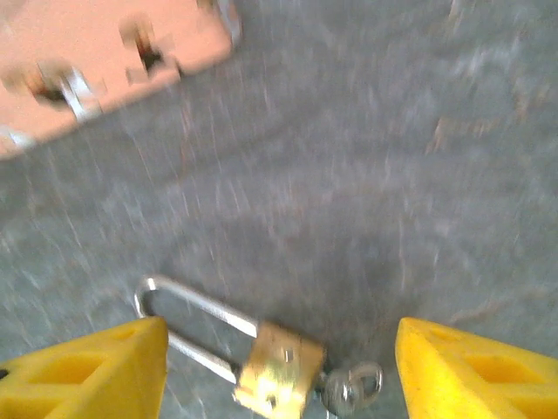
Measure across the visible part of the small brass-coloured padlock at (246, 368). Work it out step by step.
Physical span ≈ 2.8 cm
Edge pixels: (234, 398), (265, 322)
Span in pixels = sqrt((265 - 234)^2 + (398 - 322)^2) = 82 px
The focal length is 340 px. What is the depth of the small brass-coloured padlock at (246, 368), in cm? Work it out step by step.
Distance = focal length * physical span / span in pixels = 340 * 2.8 / 82 = 11.6 cm
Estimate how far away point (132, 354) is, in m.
0.07
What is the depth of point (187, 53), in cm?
14.7
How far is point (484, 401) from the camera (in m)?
0.06
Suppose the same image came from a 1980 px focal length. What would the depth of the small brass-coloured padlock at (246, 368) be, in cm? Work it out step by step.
Distance = focal length * physical span / span in pixels = 1980 * 2.8 / 82 = 67.6 cm
